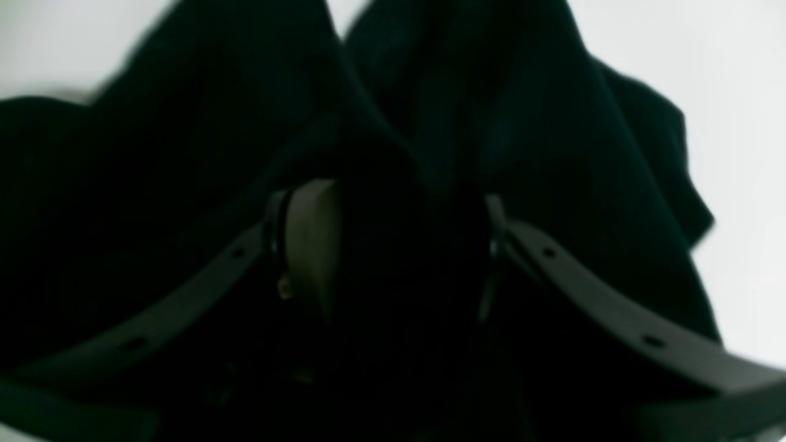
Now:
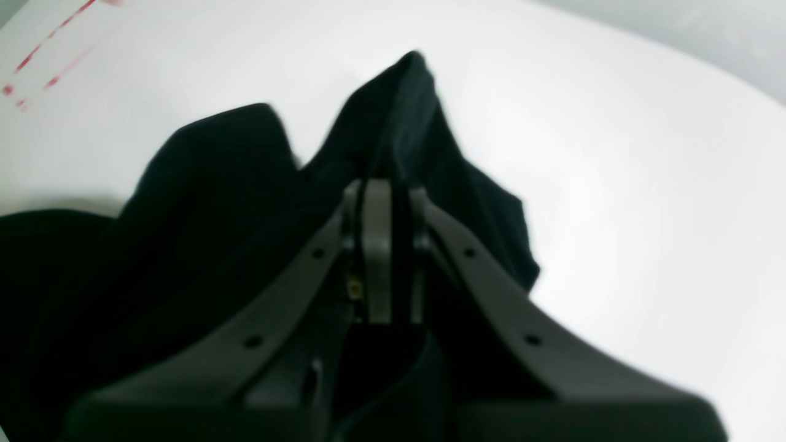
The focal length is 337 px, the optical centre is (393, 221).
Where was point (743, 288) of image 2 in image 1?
out of view
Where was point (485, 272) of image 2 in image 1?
on the gripper
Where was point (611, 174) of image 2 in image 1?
[764, 92]
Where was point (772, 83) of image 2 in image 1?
out of view
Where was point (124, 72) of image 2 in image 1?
out of view
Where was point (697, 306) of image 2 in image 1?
out of view
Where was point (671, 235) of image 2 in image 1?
out of view
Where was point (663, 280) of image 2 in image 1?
out of view
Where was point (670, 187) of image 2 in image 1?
out of view
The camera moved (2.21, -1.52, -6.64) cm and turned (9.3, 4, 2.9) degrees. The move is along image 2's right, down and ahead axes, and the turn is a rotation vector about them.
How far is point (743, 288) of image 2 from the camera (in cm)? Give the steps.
Same point in image 1: out of view, so can't triangulate
Depth by eye: about 27.2 cm
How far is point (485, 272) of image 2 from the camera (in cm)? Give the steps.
Same point in image 1: it moves with the camera, so can't triangulate
Depth by eye: about 7.6 cm
